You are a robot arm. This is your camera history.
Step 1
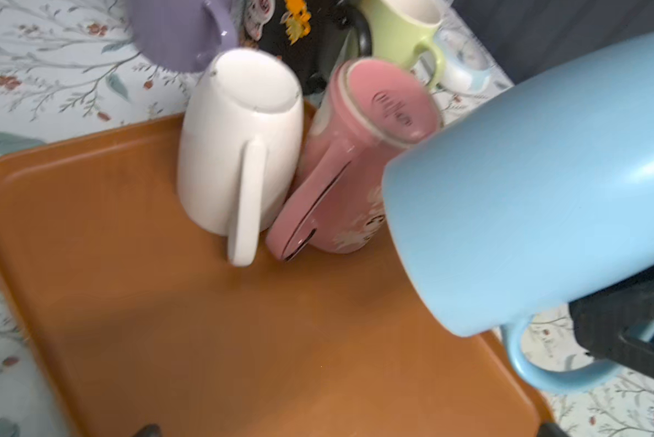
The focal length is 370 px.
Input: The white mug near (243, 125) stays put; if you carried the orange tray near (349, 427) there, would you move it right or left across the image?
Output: left
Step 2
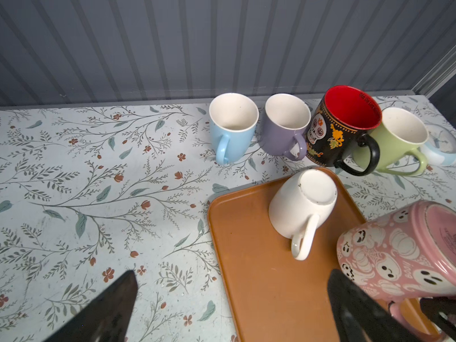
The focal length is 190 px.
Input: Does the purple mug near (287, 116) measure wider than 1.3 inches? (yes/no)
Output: yes
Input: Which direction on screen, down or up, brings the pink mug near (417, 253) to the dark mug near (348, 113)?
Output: up
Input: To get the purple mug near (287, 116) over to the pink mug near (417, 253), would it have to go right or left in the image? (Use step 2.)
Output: right
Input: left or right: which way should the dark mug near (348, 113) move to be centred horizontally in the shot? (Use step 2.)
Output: left
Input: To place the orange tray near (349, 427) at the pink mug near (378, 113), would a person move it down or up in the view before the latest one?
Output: up
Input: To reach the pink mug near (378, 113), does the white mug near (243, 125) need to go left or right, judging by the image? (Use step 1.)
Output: right
